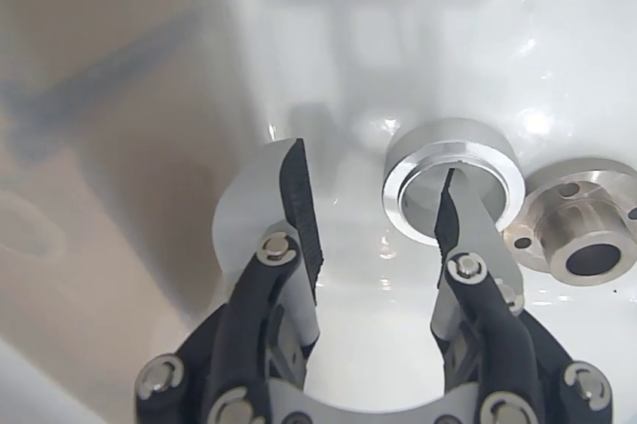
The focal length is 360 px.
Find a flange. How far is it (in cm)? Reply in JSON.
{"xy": [583, 223], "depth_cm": 12.0}
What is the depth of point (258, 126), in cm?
12.6
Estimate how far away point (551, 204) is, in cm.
12.8
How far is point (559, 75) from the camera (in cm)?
10.9
